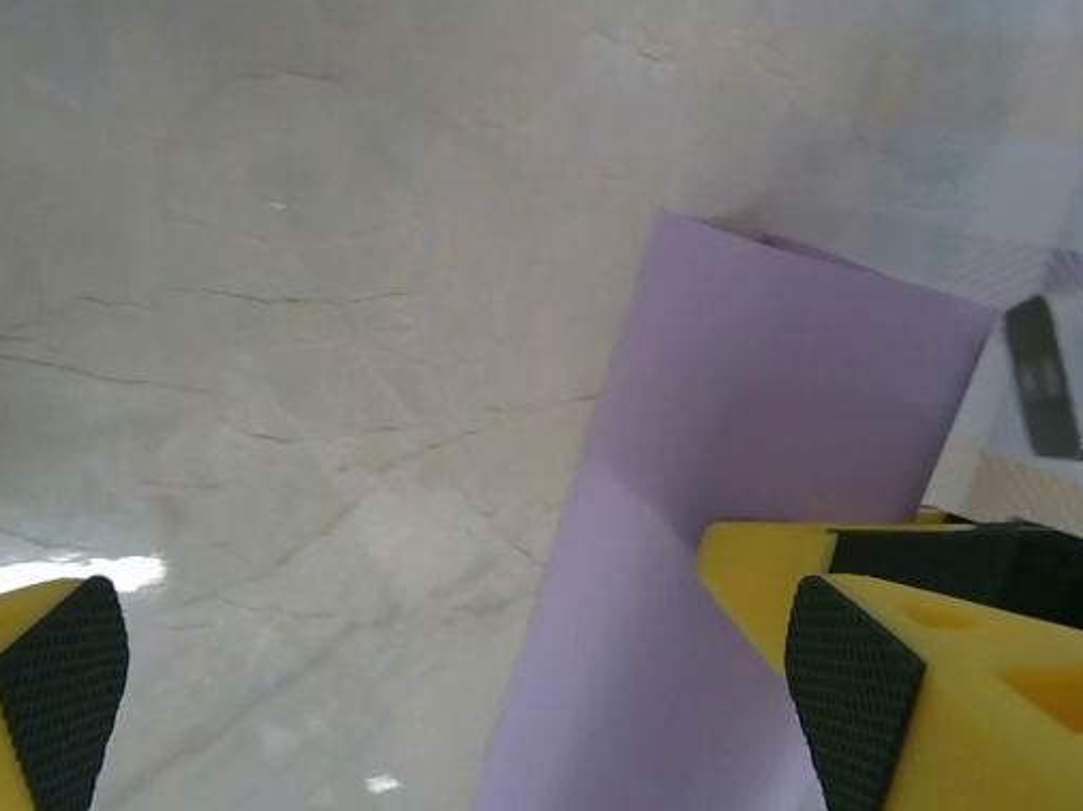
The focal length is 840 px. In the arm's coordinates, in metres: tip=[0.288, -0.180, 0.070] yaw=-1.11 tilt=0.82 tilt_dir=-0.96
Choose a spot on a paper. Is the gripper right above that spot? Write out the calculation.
Paper: at (784, 386)
Going straight down, the gripper lands at: (193, 454)
Gap right in the picture ≈ 0.147 m
Gap up in the picture ≈ -0.030 m (as if seen from straight overhead; perspective puts the point's pixel above the landing spot)
Picture right, in the arm's axes = (cos(yaw), sin(yaw)) = (cos(-1.11), sin(-1.11)) = (0.445, -0.896)
Picture up, in the arm's axes = (-sin(yaw), cos(yaw)) = (0.896, 0.445)
Move = gap right × picture right + gap up × picture up = 0.147 × (0.445, -0.896) + (-0.030) × (0.896, 0.445) = (0.039, -0.145) m
Goal = tip + move = (0.288, -0.180) + (0.039, -0.145) = (0.327, -0.325) m
Length of the move = √(0.039² + (-0.145)²) = 0.150 m
Lined up (within 0.02 m)? 0.150 ≥ 0.02, so no
